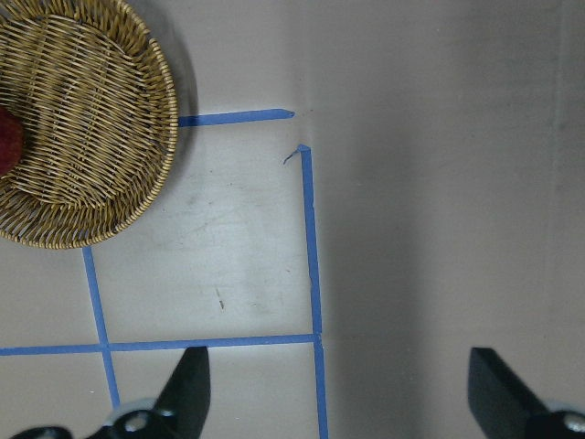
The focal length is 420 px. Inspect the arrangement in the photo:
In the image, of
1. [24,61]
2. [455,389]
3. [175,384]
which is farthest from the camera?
[455,389]

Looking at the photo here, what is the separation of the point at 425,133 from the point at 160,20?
0.880ft

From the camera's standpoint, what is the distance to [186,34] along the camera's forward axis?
0.390m

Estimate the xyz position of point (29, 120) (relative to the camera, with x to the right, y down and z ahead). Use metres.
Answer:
(-0.257, -0.095, 0.405)

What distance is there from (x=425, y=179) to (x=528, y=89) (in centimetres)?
12.4

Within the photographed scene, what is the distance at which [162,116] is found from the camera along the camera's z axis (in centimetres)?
38.5

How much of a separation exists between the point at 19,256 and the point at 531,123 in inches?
20.89

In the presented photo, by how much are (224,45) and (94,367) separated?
36.9 centimetres

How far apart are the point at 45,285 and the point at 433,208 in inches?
16.23

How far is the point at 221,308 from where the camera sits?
0.447 meters

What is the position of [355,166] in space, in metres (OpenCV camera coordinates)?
(0.057, -0.050, 0.411)

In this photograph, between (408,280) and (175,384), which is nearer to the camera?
(175,384)

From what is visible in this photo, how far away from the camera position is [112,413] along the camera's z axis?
1.566 ft

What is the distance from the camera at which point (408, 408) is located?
1.528ft

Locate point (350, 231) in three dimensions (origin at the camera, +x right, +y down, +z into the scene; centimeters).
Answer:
(5.4, 1.3, 42.5)

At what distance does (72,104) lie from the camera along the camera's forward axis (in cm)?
40.0

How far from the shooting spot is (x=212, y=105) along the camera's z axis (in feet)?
1.323

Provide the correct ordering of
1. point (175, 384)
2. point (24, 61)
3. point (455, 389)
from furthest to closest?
1. point (455, 389)
2. point (24, 61)
3. point (175, 384)

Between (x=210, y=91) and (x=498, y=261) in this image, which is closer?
(x=210, y=91)

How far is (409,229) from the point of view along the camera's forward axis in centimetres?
42.3

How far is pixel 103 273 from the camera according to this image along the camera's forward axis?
44.4cm

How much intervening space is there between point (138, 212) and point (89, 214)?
0.069 m

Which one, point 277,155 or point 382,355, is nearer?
point 277,155
